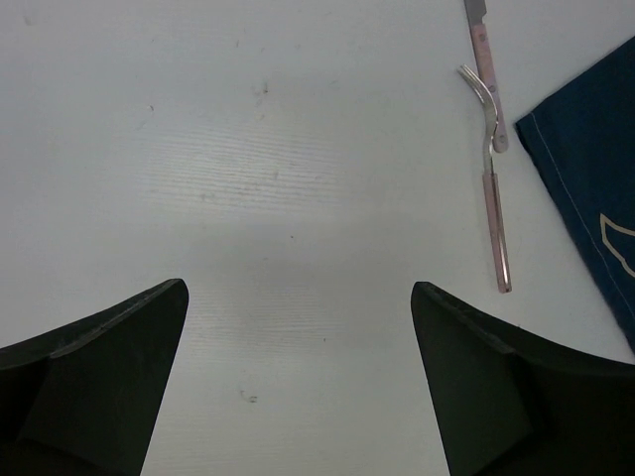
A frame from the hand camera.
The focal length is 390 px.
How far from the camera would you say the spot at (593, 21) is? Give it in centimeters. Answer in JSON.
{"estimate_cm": 36.1}
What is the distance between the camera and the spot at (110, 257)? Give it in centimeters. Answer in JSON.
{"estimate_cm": 32.5}
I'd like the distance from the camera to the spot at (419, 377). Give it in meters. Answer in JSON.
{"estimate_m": 0.371}
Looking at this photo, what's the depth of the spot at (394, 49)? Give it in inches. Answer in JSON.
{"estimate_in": 13.4}
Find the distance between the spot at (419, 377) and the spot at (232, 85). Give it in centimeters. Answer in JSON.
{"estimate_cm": 31.5}
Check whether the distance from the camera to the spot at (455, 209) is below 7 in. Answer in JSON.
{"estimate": false}
